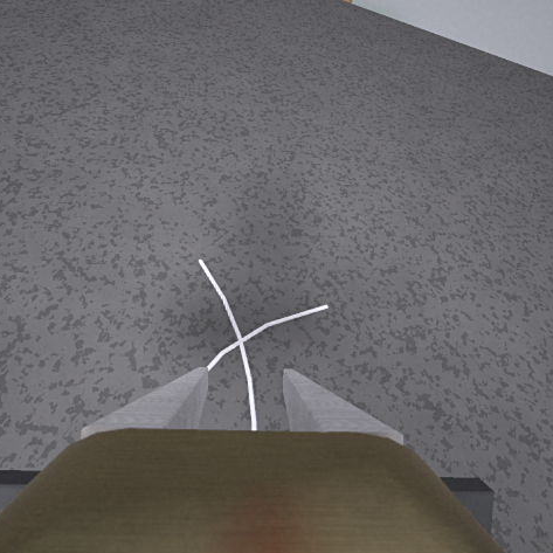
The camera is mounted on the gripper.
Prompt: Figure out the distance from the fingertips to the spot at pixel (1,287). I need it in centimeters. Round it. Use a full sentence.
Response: The gap between the jaw tips and the spot at pixel (1,287) is about 20 cm.

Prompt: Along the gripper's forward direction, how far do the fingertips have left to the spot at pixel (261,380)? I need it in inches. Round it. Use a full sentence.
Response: Along the gripper's pointing direction, the spot at pixel (261,380) lies ahead of the fingertips by 2 in.

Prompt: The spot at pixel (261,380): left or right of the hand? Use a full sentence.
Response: To reach the spot at pixel (261,380), the hand has to go right.

